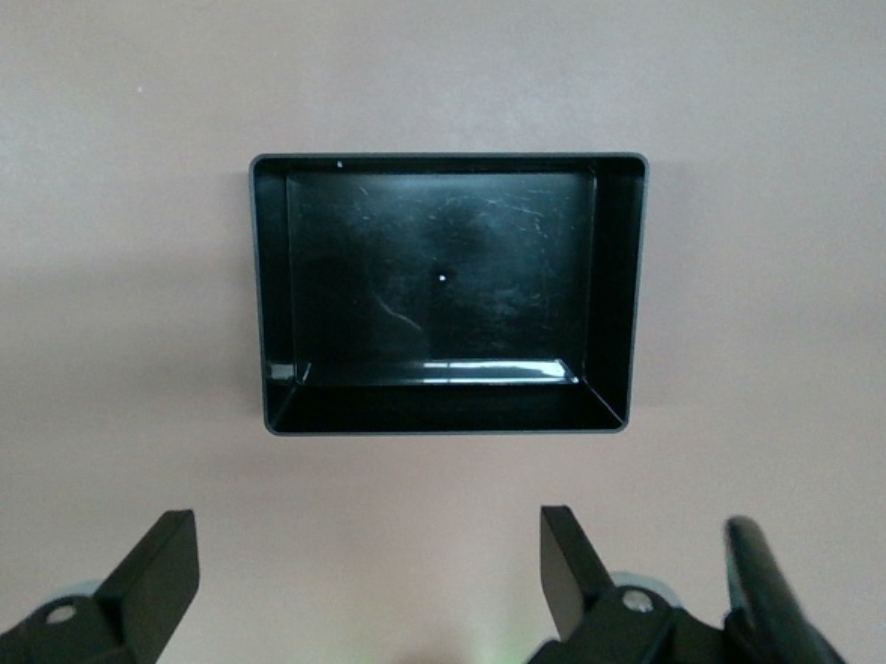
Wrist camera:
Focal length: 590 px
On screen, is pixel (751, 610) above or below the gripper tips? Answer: below
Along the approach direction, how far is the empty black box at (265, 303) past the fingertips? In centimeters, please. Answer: roughly 35.4 centimeters
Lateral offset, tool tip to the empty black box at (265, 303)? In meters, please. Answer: left: 0.110 meters
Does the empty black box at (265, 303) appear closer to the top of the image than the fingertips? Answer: yes
